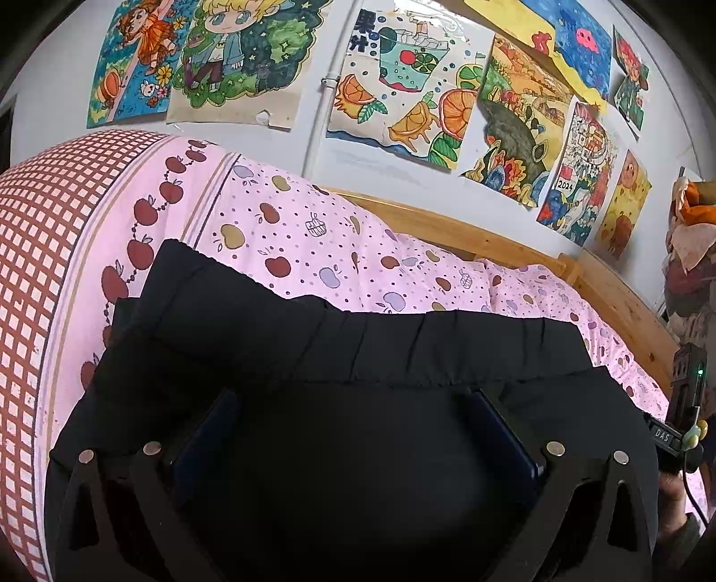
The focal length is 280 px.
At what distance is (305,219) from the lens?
0.722ft

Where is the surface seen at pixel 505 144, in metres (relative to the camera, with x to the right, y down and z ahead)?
(0.315, -0.348, 0.440)

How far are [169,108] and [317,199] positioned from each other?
411 millimetres

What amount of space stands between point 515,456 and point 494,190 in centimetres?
59.2

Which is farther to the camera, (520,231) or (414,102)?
(520,231)

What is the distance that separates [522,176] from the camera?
0.488 metres

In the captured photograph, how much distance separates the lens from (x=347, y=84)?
1.172ft

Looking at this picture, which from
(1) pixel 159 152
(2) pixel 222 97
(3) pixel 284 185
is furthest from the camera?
(2) pixel 222 97

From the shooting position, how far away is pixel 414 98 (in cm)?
38.1

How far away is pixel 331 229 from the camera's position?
236 millimetres

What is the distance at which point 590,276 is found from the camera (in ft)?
1.788

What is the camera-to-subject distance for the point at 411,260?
28.1 cm

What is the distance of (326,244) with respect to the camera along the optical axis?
0.220 meters

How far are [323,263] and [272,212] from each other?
0.058 m

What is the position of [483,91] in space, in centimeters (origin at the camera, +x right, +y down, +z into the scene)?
(25.1, -42.6, 36.5)

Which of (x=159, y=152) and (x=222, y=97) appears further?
(x=222, y=97)

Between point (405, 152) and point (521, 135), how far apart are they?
0.277 meters
